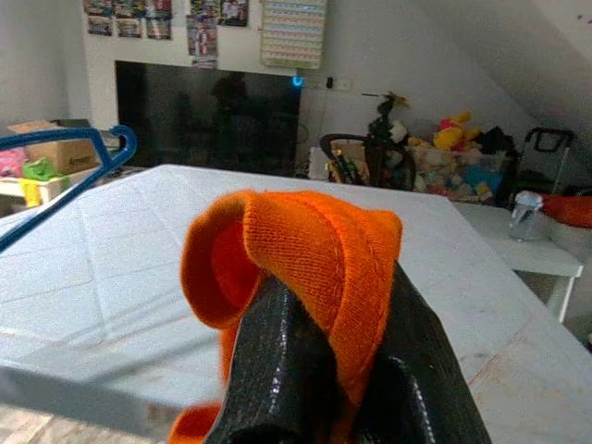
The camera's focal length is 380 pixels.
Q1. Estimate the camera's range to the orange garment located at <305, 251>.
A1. 6.1 cm

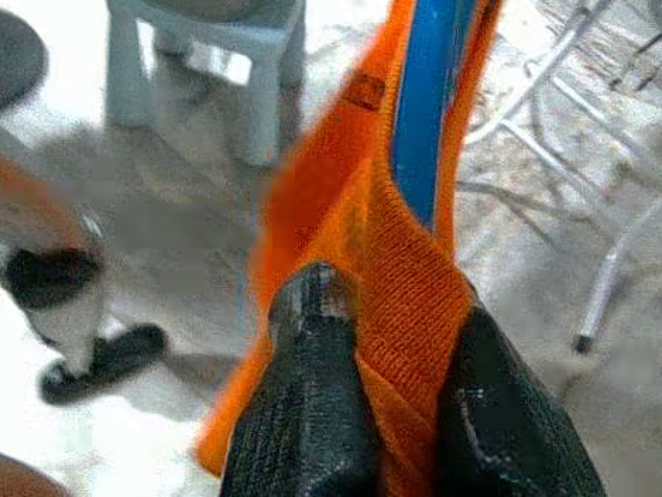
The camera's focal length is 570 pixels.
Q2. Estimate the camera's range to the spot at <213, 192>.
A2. 108.0 cm

